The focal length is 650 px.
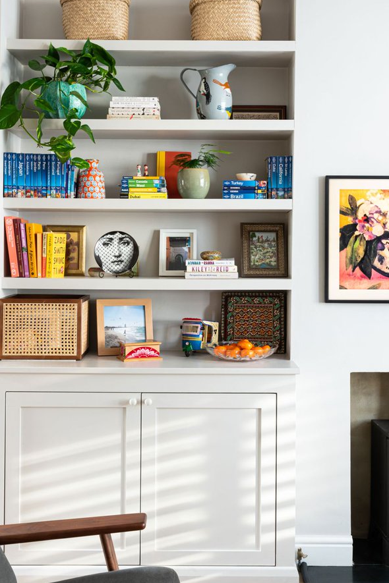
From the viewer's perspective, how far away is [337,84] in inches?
114

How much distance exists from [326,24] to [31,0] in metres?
1.40

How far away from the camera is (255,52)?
9.40 ft

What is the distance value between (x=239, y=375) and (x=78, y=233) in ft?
3.40

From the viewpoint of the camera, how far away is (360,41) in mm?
2871

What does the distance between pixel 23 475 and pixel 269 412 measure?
42.0 inches

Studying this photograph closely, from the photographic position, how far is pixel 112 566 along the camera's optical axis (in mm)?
2038

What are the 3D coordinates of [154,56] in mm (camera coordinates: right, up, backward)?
(-184, 1081, -2954)

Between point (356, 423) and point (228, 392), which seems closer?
point (228, 392)

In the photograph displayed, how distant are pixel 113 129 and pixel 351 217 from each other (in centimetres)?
113

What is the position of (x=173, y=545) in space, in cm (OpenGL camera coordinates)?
(-9, -106, -280)

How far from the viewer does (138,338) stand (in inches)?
121

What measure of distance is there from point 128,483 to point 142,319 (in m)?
0.73

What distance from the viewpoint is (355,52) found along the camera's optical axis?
287 centimetres

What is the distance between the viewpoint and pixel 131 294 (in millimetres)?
3194

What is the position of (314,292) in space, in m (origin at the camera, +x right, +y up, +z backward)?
(0.54, -0.01, -2.95)

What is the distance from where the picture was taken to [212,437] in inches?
110

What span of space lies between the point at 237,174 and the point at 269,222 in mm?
322

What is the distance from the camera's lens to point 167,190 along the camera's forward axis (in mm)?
3139
